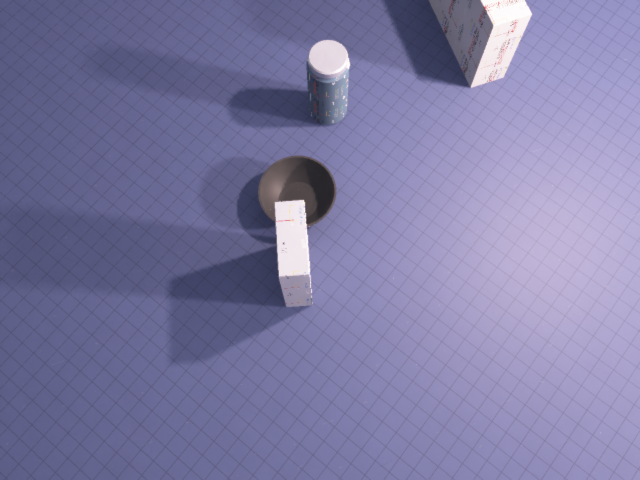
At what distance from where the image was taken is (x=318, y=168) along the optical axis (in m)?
1.038

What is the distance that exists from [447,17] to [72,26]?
64.1 cm

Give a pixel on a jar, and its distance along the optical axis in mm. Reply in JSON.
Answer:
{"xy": [327, 81], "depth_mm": 971}

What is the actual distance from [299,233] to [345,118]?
31.7cm

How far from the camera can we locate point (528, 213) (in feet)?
3.425

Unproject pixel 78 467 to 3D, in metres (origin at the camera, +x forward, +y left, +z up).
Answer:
(0.932, 0.335, -0.315)

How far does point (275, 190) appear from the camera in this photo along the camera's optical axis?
105.0cm

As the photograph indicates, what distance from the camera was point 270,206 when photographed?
103.4 centimetres

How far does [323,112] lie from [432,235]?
256 mm

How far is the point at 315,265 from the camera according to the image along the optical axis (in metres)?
1.021

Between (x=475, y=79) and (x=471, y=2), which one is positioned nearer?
(x=471, y=2)

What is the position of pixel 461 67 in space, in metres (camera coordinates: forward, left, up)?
(1.124, -0.236, 0.288)

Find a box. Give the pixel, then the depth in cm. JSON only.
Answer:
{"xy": [293, 253], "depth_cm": 84.8}

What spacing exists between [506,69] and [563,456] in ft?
1.975

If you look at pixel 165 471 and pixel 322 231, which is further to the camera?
pixel 322 231

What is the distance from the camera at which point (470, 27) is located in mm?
1037

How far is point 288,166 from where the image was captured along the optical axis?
41.14 inches

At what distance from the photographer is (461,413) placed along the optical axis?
94.9cm
